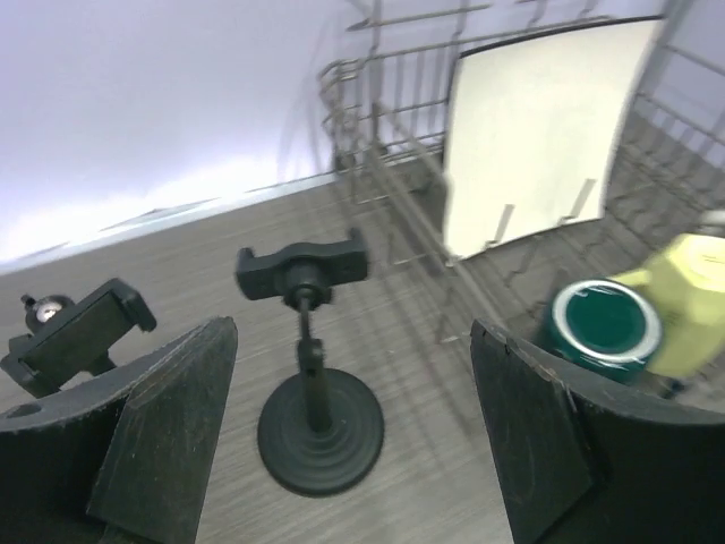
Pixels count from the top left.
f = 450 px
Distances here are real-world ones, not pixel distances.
Can you measure the spot at [18, 253] to the spot at [257, 328]?
Answer:
32.6 centimeters.
Quick one: the spot at [18, 253] or the spot at [248, 370], which is farther out from the camera?
Answer:
The spot at [18, 253].
For this photo, is the spot at [28, 181] or the spot at [35, 366] closer to the camera?
Answer:
The spot at [35, 366].
If I'm looking through this camera, how far away is the spot at [359, 164]?
Answer:
61.3 centimeters.
Please tell me the depth of the spot at [257, 328] as seen from the camera.
Answer:
46.2 centimeters.
